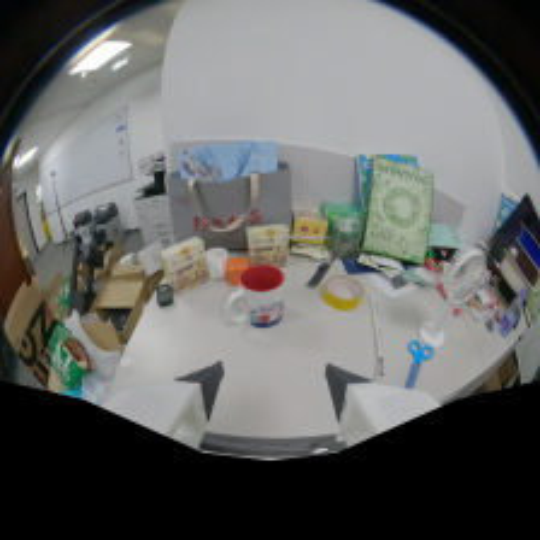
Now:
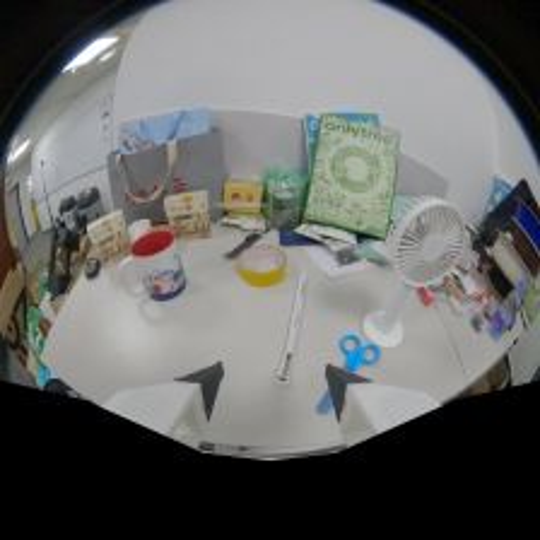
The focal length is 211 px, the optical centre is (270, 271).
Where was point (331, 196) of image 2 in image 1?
[384, 231]
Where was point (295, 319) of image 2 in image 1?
[378, 333]
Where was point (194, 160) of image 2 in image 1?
[270, 195]
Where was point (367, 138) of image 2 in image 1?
[410, 180]
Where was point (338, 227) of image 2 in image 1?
[389, 256]
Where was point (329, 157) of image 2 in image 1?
[381, 197]
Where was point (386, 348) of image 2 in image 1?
[436, 347]
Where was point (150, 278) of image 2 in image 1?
[263, 309]
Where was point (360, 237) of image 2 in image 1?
[405, 264]
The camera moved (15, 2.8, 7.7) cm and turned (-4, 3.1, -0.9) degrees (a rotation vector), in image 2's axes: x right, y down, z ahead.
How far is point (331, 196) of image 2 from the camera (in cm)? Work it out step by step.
In image 1: (384, 231)
Lens distortion: too large to triangulate
Estimated depth ≈ 44.9 cm
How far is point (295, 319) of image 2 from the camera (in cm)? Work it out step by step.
In image 1: (378, 333)
Lens distortion: too large to triangulate
Estimated depth ≈ 29.4 cm
